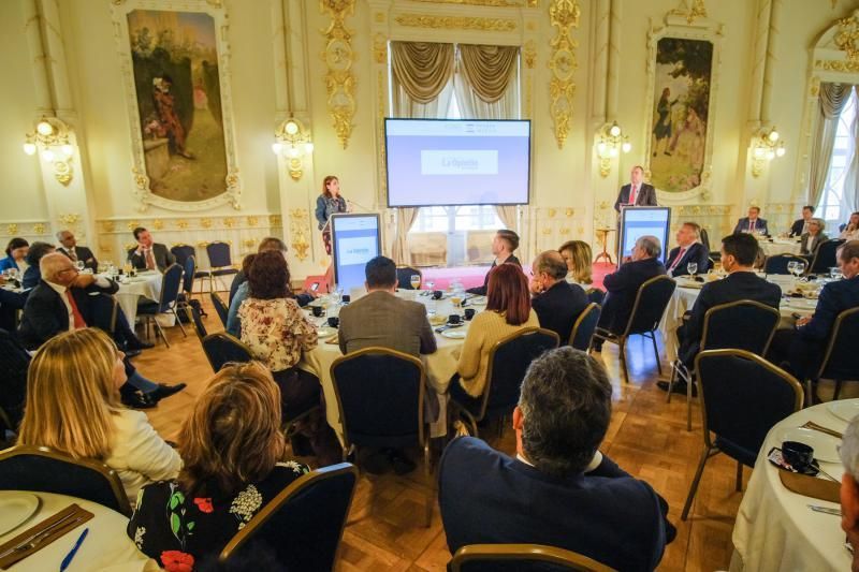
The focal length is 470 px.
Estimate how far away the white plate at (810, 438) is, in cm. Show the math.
Edges: (779, 438), (838, 460)
Physical size ≈ 21.5 cm
Size in the image = √((838 − 779)² + (460 − 438)²) = 63 px
Distance from the camera = focal length × physical size ÷ size in the image = 470 × 21.5 ÷ 63 = 160.4 cm
